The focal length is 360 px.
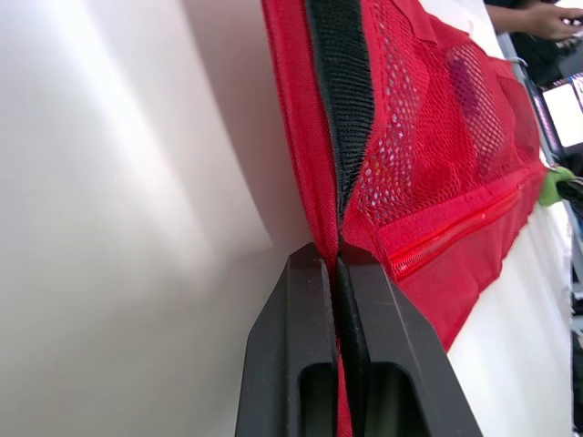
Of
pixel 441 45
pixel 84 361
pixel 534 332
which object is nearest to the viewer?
pixel 84 361

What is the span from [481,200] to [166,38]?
0.171 meters

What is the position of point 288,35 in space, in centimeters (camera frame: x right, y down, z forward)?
(-0.1, -4.3, 8.3)

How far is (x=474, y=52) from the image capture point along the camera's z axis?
0.769 ft

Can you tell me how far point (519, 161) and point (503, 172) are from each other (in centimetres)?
4.6

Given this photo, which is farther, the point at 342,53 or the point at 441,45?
the point at 441,45

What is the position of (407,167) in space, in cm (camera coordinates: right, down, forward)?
(4.4, -2.1, 13.8)

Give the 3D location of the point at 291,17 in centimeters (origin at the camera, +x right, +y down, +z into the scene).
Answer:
(0.0, -4.8, 8.3)

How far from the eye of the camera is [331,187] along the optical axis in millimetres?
83

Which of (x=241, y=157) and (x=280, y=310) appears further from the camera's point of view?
(x=241, y=157)

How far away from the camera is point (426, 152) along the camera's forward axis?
153 mm

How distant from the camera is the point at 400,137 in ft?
0.453

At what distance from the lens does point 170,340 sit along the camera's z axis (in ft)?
0.242

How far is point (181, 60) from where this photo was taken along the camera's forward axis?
90 millimetres

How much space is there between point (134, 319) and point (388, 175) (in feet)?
0.306

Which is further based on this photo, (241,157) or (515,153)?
(515,153)

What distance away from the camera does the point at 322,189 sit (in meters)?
0.084

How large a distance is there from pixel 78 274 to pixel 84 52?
46 millimetres

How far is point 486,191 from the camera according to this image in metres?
0.200

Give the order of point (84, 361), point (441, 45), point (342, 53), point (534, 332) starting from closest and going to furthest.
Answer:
point (84, 361) < point (342, 53) < point (441, 45) < point (534, 332)

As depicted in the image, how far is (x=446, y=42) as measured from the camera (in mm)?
206

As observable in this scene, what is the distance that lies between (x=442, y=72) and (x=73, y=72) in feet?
0.602

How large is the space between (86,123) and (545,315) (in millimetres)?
381
